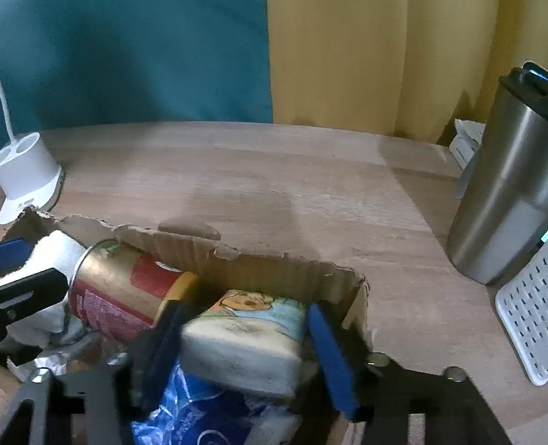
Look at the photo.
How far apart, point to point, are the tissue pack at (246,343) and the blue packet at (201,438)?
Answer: about 47 millimeters
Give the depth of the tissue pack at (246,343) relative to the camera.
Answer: about 94 millimeters
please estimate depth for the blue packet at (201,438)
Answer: about 84 millimeters
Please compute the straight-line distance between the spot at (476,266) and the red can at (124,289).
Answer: about 252 millimeters
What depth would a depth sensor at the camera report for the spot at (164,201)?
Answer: about 262 millimeters
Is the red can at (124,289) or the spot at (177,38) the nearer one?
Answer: the red can at (124,289)
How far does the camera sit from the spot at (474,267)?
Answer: about 188 millimeters
